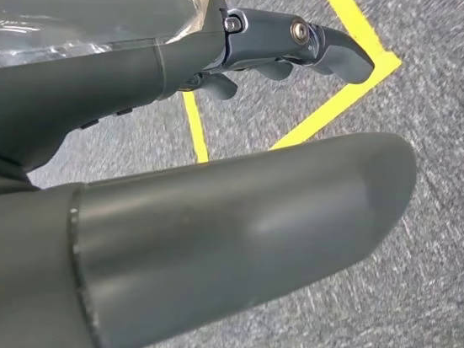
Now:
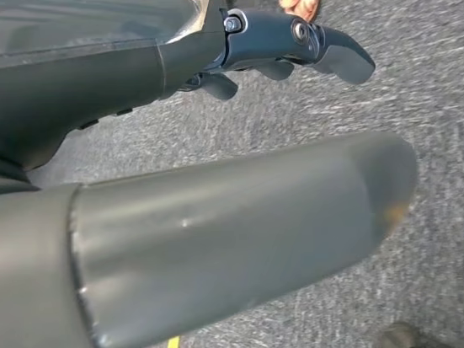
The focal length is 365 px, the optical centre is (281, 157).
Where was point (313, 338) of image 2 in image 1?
out of view
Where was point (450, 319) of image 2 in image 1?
out of view
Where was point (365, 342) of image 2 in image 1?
out of view
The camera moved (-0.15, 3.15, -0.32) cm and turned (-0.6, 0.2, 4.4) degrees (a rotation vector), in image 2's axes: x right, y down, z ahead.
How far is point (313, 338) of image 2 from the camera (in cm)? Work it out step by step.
Same point in image 1: out of view, so can't triangulate
Depth by eye ≈ 49.3 cm
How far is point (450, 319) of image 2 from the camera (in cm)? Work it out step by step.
Same point in image 1: out of view, so can't triangulate
Depth by eye ≈ 40.4 cm
